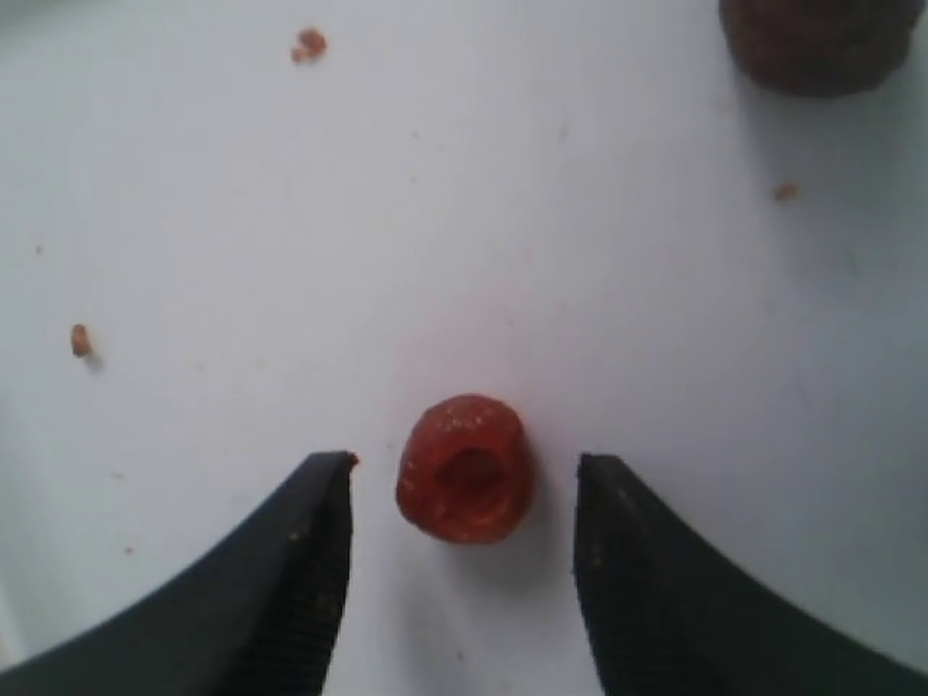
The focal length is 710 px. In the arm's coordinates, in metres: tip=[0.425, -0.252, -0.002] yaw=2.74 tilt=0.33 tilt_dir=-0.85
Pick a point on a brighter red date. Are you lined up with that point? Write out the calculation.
Brighter red date: at (466, 469)
Spot straight below the gripper: (472, 503)
Error right in the picture ≈ -0.002 m
Error up in the picture ≈ 0.006 m
Picture right, in the arm's axes = (cos(yaw), sin(yaw)) = (cos(2.74), sin(2.74)) = (-0.920, 0.391)
Picture up, in the arm's axes = (-sin(yaw), cos(yaw)) = (-0.391, -0.920)
Move = error right × picture right + error up × picture up = -0.002 × (-0.920, 0.391) + 0.006 × (-0.391, -0.920) = (-0.001, -0.006) m
Target = tip + move = (0.425, -0.252) + (-0.001, -0.006) = (0.424, -0.258) m
Length of the move = √((-0.001)² + (-0.006)²) = 0.006 m
Lined up (within 0.02 m)? 0.006 < 0.02, so yes
